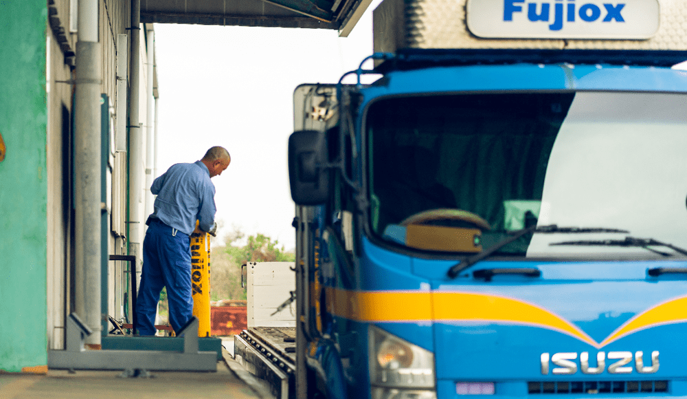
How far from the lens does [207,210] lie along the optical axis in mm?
14820

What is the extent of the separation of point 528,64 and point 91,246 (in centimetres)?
543

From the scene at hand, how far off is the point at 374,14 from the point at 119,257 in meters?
9.65

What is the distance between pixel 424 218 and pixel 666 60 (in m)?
2.07

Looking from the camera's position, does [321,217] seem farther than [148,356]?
No

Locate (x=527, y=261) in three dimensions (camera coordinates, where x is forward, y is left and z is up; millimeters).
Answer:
(7344, -843, -285)

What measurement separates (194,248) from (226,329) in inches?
1125

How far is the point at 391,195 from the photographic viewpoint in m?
7.76

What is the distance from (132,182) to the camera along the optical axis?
1253 inches

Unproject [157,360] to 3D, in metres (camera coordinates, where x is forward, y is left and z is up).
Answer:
(11.77, 1.37, -1.18)

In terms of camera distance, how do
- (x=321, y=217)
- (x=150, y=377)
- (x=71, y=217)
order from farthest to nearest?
(x=71, y=217) > (x=150, y=377) > (x=321, y=217)

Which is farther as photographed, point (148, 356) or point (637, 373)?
point (148, 356)

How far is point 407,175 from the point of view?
7812mm

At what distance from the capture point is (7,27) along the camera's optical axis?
11477 millimetres

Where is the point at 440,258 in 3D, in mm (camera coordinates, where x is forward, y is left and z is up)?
(7398, -446, -271)

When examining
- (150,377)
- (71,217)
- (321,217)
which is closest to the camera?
(321,217)

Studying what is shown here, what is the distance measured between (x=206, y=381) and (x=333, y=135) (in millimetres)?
2992

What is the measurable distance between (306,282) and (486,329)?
3.08 meters

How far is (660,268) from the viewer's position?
24.0 feet

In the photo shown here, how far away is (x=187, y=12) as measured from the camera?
35.1m

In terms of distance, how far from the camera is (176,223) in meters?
14.4

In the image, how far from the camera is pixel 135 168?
104 feet

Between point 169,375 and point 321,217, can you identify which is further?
point 169,375
